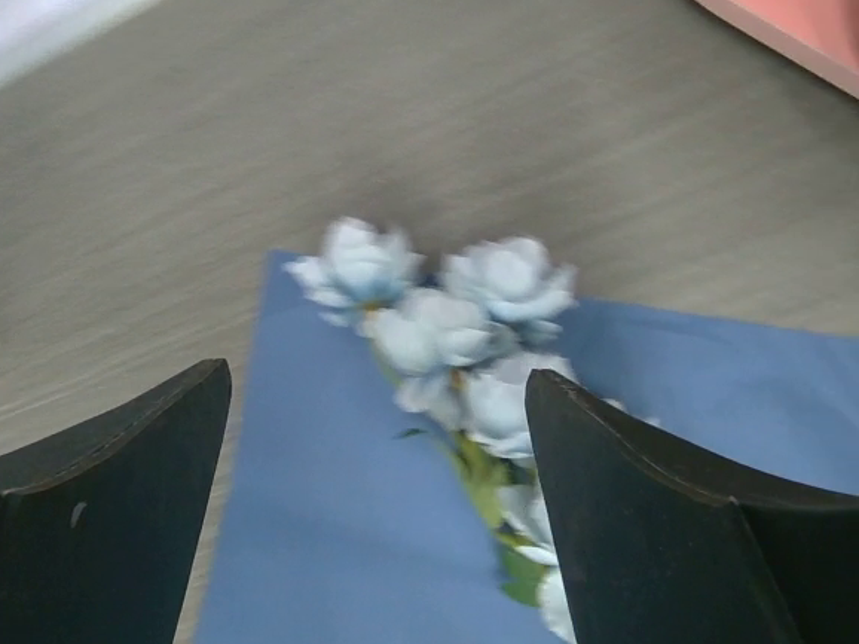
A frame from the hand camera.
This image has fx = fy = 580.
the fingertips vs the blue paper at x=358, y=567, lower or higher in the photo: higher
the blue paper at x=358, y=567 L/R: left
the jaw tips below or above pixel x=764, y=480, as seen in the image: above
